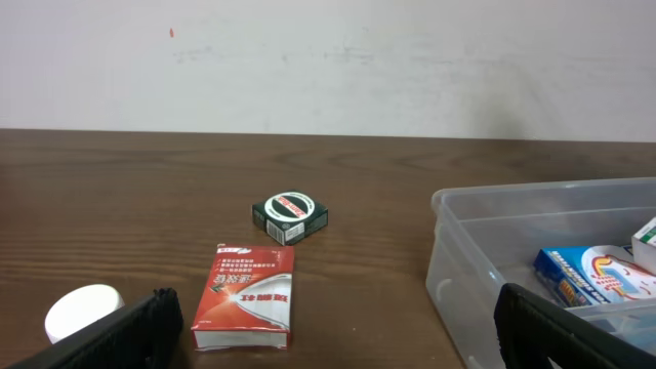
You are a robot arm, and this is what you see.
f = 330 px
Which way should the end effector shift to line up with the container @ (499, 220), left or right? Answer in JSON.
=> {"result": "right"}
The distance from the gripper fingertips to the white round cap is what? Give it in centimeters. No need to be exact. Answer in JSON.
=> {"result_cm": 14}
Is the dark green Zam-Buk box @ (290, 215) left or right of the gripper, and by how much? Give it in centimeters. No need to be exact. Answer in JSON. Use signs: + is right.
=> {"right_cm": -4}
